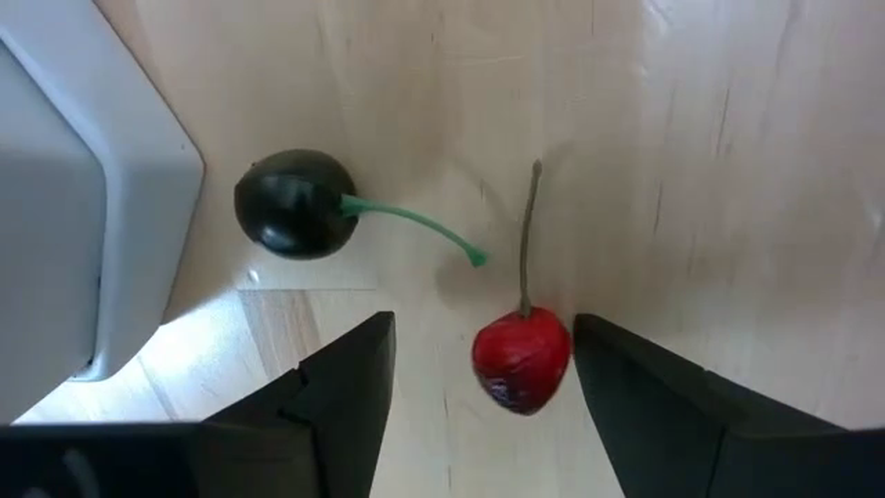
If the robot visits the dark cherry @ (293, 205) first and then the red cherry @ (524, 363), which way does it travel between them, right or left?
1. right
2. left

1

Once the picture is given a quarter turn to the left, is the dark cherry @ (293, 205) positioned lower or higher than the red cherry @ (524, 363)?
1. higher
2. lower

2

